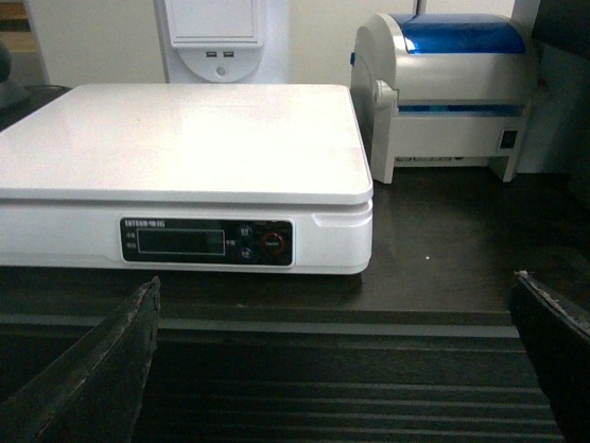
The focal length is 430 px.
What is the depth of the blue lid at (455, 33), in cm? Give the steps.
Actual span ≈ 12.1 cm
Opposite edges: (403, 33), (518, 33)
Span in the image = 518 − 403 = 115 px
Distance = focal length × actual span ÷ span in the image = 430 × 12.1 ÷ 115 = 45.2 cm
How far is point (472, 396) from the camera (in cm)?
38.1
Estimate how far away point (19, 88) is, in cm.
76.7
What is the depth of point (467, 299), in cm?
34.4
